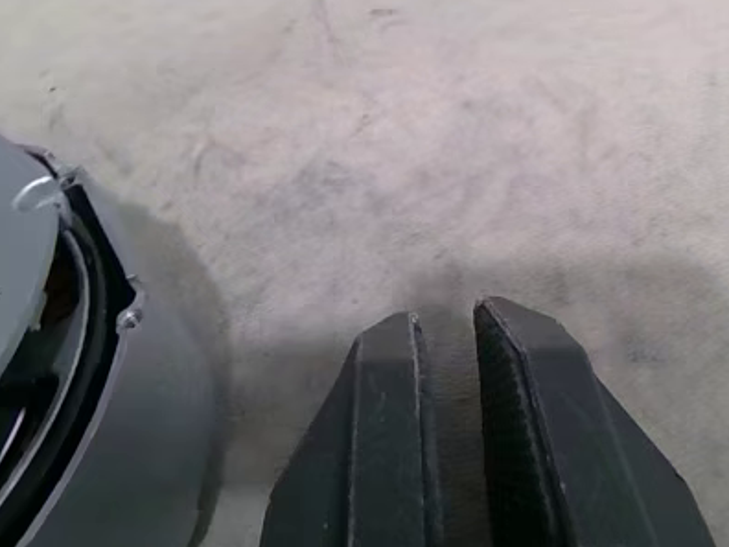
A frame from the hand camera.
(1) What depth would a depth sensor at the camera report for the spot at pixel (x=6, y=369)?
Solution: Close to 3.3 in.
(2) What depth would a depth sensor at the camera report for the spot at pixel (x=269, y=32)?
Solution: Close to 6.7 in.
(3) What depth would a depth sensor at the camera report for the spot at pixel (x=407, y=400)?
Solution: Close to 2.8 in.
